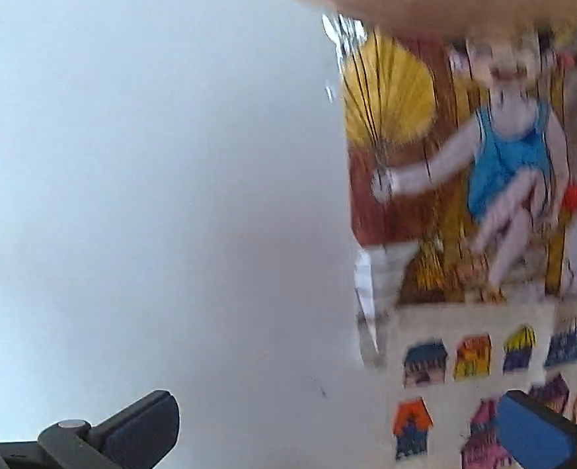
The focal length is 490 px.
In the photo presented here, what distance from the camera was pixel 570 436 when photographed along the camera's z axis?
0.087m

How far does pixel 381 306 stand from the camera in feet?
1.540

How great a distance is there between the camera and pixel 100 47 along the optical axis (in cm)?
43.4

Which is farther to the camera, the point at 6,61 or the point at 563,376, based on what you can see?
the point at 563,376

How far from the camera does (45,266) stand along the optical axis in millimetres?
464

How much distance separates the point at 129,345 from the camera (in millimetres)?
478

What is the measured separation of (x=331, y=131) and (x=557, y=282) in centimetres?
28.3

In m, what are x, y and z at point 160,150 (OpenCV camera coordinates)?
(-0.120, -0.079, 0.449)

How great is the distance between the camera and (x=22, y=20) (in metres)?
0.426

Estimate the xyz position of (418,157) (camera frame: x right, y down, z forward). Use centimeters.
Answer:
(11.8, -7.2, 44.3)

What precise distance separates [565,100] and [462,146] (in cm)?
13.0

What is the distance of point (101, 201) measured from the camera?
1.495 feet

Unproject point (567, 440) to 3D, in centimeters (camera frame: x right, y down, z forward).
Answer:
(5.9, 4.3, 8.7)

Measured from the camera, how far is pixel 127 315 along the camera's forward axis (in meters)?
0.473

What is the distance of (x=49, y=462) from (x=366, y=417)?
0.454m

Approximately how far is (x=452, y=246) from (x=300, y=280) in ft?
0.494

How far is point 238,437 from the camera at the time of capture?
49.4cm

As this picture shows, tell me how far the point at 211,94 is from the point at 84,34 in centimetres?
14.7

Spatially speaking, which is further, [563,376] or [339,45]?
[563,376]

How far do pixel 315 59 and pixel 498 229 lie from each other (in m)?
0.240

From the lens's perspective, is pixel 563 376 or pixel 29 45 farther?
pixel 563 376
